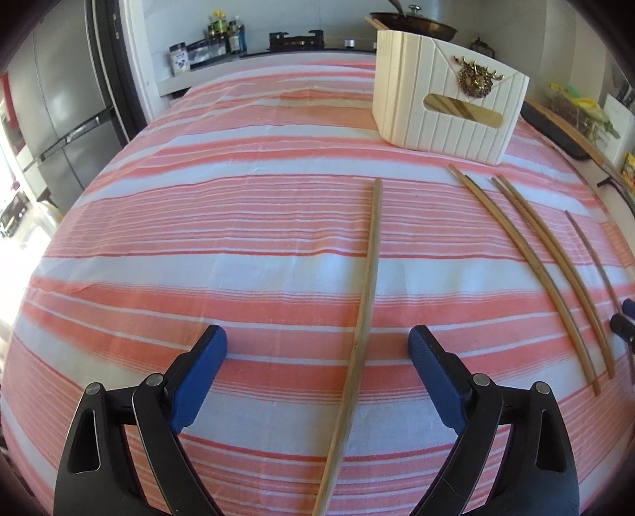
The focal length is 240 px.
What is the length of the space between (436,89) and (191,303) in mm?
262

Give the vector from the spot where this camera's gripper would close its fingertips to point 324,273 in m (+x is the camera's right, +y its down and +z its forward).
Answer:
(0.005, -0.029, 0.005)

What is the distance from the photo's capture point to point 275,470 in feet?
0.25

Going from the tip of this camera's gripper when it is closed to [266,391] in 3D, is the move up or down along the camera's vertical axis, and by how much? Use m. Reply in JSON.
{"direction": "down", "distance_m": 0.024}

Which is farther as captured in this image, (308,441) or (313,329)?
(313,329)

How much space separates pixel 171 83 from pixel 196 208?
2.232 feet

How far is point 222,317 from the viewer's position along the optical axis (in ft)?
0.40

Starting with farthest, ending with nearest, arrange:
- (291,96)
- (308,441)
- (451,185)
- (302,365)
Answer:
(291,96) → (451,185) → (302,365) → (308,441)

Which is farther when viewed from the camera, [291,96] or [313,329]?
[291,96]

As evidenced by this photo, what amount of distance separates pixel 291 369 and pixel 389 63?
10.43 inches

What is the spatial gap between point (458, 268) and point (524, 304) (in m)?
0.06

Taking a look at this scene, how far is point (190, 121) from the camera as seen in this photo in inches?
12.06

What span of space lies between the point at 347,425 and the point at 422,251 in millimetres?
109

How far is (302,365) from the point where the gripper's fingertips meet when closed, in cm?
2.8

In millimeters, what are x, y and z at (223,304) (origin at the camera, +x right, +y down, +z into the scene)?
(-50, 23, 125)

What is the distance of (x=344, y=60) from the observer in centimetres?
45.1

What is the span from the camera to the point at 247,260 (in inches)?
5.60

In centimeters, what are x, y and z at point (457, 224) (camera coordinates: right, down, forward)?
(10.5, -2.8, 15.8)

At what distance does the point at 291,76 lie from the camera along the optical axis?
1.435ft

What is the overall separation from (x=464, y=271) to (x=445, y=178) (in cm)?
10.3

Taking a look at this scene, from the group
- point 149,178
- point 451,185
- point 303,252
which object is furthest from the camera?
point 149,178

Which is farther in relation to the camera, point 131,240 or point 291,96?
point 291,96

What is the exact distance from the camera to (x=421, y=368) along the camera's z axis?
0.09m

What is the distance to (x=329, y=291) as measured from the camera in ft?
0.42

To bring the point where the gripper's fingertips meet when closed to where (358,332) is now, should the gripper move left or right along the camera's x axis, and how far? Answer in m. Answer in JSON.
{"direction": "right", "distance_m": 0.021}

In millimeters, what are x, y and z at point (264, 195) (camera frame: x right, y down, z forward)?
(-38, -51, 178)

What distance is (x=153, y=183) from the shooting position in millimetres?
203
